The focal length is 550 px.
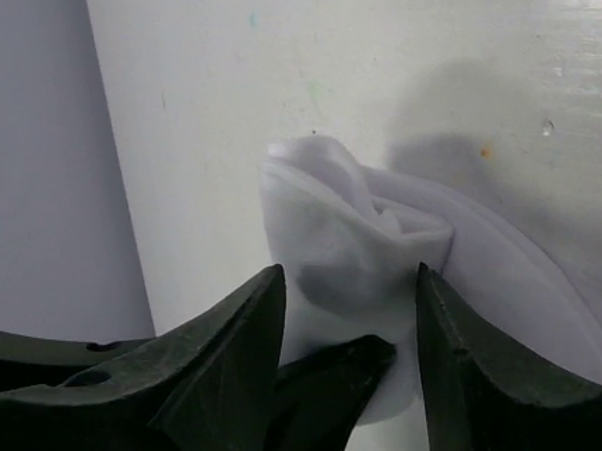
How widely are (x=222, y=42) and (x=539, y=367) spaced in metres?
0.245

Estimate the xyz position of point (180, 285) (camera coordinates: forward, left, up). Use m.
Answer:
(0.500, 0.104, -0.052)

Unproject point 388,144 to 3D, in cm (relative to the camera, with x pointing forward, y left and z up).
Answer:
(17.6, -2.9, 2.6)

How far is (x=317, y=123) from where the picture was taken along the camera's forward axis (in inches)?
8.46

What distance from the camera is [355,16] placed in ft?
0.579

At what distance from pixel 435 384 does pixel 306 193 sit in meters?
0.059

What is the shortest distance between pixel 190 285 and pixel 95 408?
1.382 feet

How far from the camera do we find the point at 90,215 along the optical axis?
2.144 ft

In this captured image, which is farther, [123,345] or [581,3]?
[123,345]

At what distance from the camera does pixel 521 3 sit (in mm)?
118

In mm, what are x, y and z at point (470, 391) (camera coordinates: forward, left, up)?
(70, -22, -22)

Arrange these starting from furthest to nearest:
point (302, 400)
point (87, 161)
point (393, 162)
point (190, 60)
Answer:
1. point (87, 161)
2. point (190, 60)
3. point (393, 162)
4. point (302, 400)

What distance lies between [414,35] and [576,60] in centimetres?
5.4

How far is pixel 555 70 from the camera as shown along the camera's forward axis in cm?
11.5

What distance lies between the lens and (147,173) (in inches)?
20.29

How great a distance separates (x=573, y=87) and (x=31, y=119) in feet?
1.981

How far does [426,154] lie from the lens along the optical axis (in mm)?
161

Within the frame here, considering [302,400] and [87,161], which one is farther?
[87,161]

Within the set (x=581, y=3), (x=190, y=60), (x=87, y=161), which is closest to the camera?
(x=581, y=3)

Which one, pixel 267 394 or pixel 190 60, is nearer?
pixel 267 394

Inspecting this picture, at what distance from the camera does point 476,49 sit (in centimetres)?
13.3

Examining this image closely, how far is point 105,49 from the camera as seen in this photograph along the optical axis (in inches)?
21.65

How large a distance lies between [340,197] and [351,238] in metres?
0.011
